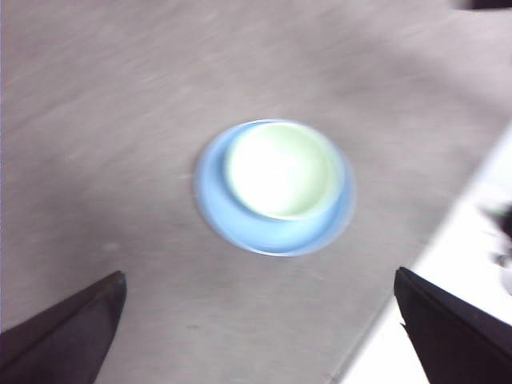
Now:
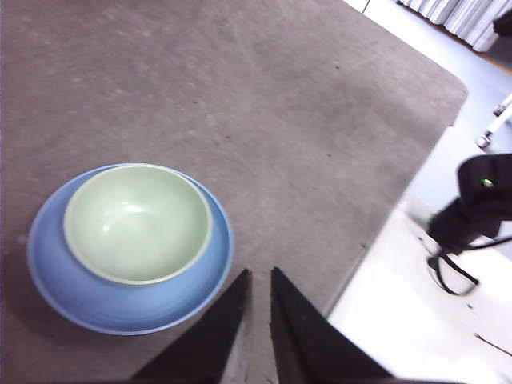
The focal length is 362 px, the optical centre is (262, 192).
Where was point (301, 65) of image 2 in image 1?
[363, 36]
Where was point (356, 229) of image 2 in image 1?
[417, 224]
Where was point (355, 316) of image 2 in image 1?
hidden
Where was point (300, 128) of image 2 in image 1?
[360, 113]
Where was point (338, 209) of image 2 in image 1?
[398, 203]
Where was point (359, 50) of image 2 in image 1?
[430, 10]
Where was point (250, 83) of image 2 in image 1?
[308, 65]
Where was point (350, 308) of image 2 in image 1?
hidden
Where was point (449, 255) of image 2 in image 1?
out of view
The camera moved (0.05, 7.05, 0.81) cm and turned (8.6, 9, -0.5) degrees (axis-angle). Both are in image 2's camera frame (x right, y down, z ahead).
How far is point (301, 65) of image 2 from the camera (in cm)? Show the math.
In image 1: (363, 36)
Lens distortion: small
With the camera's turn undone = (363, 36) rotated by (-8.6, -9, 0.5) degrees = (301, 101)
Shift in y = 101 − 65 = 36 px
Pixels from centre = 101 − 192 = -91 px
Depth = (focal length × move down − pixels from centre × move ahead) ÷ shift = (362 × 7.05 − (-91) × 0.81) ÷ 36 = (2552.1 − (-73.71)) ÷ 36 = 2625.81 ÷ 36 = 72.9 cm
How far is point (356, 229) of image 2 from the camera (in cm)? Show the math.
In image 1: (417, 224)
Lens distortion: small
With the camera's turn undone = (417, 224) rotated by (-8.6, -9, 0.5) degrees = (356, 278)
Shift in y = 278 − 229 = 49 px
Pixels from centre = 278 − 192 = 86 px
Depth = (focal length × move down − pixels from centre × move ahead) ÷ shift = (362 × 7.05 − 86 × 0.81) ÷ 49 = (2552.1 − 69.66) ÷ 49 = 2482.44 ÷ 49 = 50.7 cm
